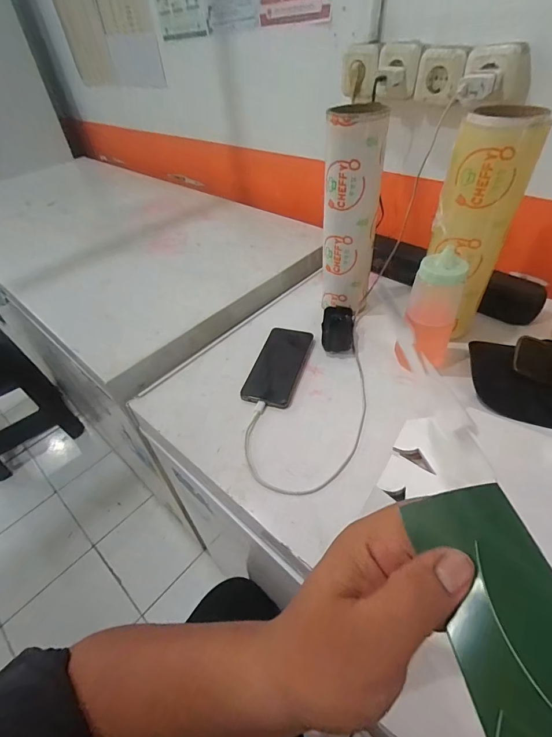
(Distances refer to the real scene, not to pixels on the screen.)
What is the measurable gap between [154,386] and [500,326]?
60.3cm

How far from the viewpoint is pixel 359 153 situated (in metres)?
0.482

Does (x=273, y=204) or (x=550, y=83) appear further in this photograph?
(x=273, y=204)

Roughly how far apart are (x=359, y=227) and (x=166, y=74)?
1017 mm

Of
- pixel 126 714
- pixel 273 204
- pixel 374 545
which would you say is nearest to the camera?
pixel 374 545

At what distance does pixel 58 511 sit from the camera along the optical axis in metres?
1.324

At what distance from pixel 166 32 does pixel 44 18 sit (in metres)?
0.700

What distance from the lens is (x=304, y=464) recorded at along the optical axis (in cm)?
46.3

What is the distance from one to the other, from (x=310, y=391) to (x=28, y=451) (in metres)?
1.500

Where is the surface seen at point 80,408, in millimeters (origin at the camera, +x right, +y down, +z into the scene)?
(-887, 183, 1609)

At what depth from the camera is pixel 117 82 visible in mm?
1304

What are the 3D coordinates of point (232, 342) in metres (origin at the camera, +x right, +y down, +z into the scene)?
(-0.078, -0.046, 0.639)

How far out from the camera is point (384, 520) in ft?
0.614

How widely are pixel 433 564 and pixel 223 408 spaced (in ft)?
1.308

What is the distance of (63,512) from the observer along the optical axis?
1319 millimetres

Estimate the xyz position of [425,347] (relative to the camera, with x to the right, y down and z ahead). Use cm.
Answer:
(21.9, -3.1, 51.9)

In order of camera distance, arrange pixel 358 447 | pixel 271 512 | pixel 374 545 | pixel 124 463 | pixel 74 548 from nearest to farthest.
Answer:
pixel 374 545 → pixel 271 512 → pixel 358 447 → pixel 74 548 → pixel 124 463

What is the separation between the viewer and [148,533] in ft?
4.020

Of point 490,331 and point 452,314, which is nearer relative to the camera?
point 452,314

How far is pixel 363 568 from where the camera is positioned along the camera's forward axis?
0.567 feet

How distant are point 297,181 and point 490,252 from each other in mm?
760

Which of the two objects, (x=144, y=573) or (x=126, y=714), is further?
(x=144, y=573)

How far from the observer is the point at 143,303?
69.8 cm
